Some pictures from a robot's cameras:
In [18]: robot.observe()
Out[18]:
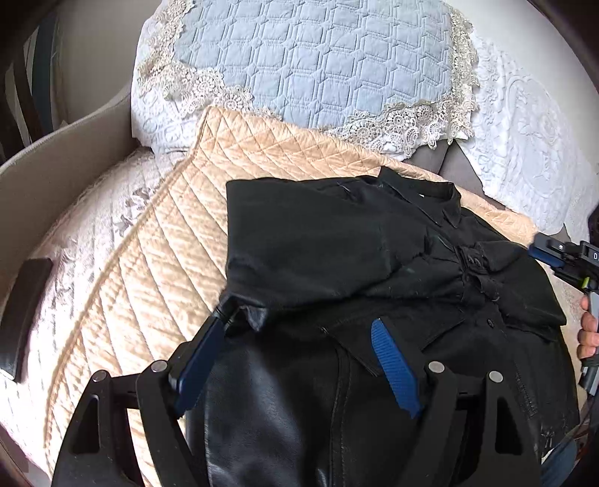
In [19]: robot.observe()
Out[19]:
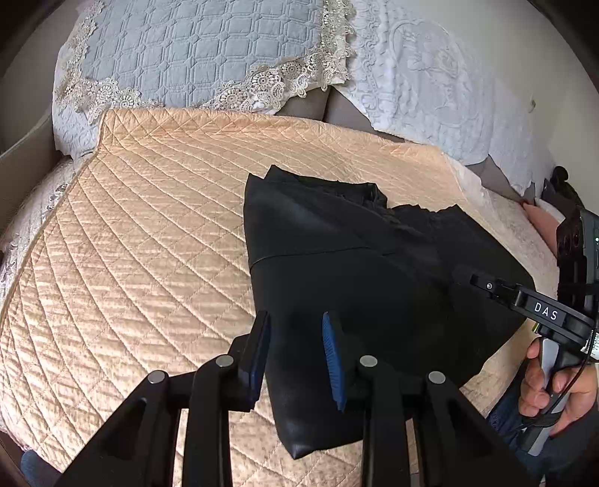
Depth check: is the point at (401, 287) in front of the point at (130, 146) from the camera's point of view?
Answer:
yes
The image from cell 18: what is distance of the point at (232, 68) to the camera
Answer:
30 centimeters
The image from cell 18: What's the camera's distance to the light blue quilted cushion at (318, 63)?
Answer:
29 centimeters
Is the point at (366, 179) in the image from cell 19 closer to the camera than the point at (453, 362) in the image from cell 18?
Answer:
no
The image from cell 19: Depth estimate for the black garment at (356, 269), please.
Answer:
17 centimeters
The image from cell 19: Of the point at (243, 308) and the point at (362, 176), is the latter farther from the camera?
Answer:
yes
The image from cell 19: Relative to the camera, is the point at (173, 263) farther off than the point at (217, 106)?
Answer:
no
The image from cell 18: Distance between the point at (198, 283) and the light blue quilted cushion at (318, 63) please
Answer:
39 centimeters
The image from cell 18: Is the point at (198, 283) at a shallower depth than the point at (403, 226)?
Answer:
yes
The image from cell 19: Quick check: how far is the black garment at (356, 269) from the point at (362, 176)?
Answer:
31 centimeters
